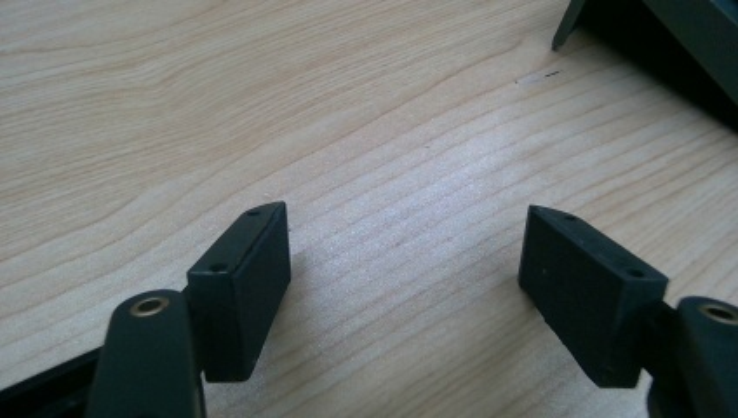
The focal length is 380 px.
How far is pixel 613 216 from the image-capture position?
0.118 metres

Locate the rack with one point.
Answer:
(662, 33)

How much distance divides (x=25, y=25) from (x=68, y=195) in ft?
0.318

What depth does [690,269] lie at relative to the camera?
0.109m

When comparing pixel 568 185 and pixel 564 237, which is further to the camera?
pixel 568 185

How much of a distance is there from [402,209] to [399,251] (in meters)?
0.014

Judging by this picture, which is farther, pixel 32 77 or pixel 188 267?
pixel 32 77

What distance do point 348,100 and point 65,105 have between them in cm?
10.5

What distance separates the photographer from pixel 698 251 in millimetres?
112

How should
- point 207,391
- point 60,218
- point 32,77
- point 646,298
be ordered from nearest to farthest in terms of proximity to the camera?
point 646,298, point 207,391, point 60,218, point 32,77

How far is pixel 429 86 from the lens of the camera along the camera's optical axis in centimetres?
14.5

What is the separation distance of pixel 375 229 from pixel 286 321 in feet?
0.121

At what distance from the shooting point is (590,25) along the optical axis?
162 mm

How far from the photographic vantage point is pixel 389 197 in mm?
121

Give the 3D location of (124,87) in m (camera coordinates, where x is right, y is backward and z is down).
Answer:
(-0.094, -0.143, -0.046)

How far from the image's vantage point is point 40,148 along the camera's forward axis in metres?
0.129

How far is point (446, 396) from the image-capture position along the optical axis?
0.094 metres

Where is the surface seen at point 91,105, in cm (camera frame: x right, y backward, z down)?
(-10.3, -13.9, -3.9)
